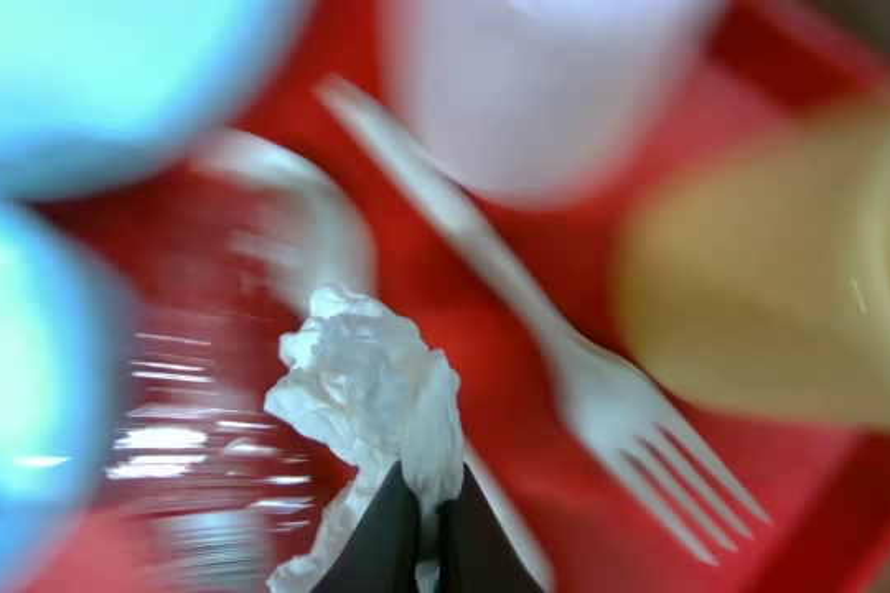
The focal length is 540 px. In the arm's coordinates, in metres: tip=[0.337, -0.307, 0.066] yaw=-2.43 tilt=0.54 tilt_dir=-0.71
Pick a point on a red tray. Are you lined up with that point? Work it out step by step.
Red tray: at (839, 483)
Where the gripper would land: (452, 425)
Error right in the image ≈ 0.112 m
Error up in the image ≈ -0.014 m
Image right, in the arm's axes = (cos(yaw), sin(yaw)) = (cos(-2.43), sin(-2.43)) = (-0.757, -0.653)
Image up, in the arm's axes = (-sin(yaw), cos(yaw)) = (0.653, -0.757)
Move = error right * image right + error up * image up = 0.112 * (-0.757, -0.653) + (-0.014) * (0.653, -0.757) = (-0.094, -0.063) m
Goal = tip + move = (0.337, -0.307) + (-0.094, -0.063) = (0.243, -0.370) m
Length of the move = sqrt((-0.094)^2 + (-0.063)^2) = 0.113 m
Lined up (within 0.02 m)? 0.113 >= 0.02, so no
